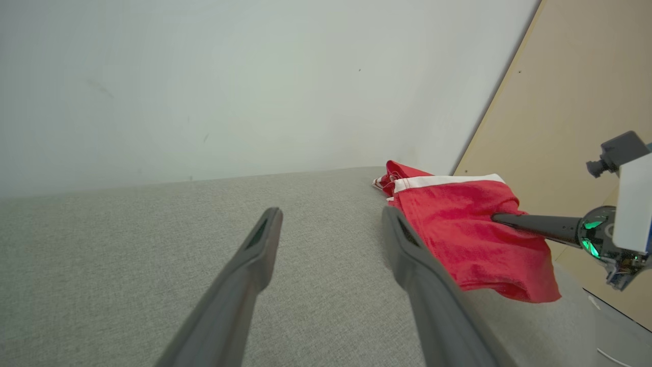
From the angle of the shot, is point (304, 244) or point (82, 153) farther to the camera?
point (82, 153)

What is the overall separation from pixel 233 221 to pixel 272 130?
1.234ft

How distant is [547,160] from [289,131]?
3.623 feet

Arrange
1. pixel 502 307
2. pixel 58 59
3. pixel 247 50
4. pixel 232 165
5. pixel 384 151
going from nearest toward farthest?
pixel 502 307 < pixel 58 59 < pixel 247 50 < pixel 232 165 < pixel 384 151

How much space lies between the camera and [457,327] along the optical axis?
59 mm

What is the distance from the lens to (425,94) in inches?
35.51

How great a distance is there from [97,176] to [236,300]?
1.766ft

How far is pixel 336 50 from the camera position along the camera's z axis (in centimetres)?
61.0

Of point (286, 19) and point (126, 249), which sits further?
point (286, 19)

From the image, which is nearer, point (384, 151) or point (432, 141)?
point (384, 151)

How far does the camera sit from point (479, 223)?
0.272 meters

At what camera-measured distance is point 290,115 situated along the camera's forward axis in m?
0.617

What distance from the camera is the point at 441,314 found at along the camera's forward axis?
0.063 m

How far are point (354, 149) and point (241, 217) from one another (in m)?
0.585

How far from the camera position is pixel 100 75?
374 mm

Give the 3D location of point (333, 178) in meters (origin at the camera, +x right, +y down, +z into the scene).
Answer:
(0.013, -0.029, 0.472)

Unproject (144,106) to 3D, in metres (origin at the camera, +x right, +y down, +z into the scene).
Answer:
(-0.323, -0.155, 0.430)

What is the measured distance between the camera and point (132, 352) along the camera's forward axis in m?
0.145

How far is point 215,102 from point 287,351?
19.04 inches

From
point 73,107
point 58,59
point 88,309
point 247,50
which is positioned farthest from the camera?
point 247,50

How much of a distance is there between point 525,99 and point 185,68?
1290mm

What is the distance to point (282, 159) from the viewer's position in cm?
66.4

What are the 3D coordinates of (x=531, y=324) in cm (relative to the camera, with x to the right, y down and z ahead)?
(23.0, 14.7, 26.8)
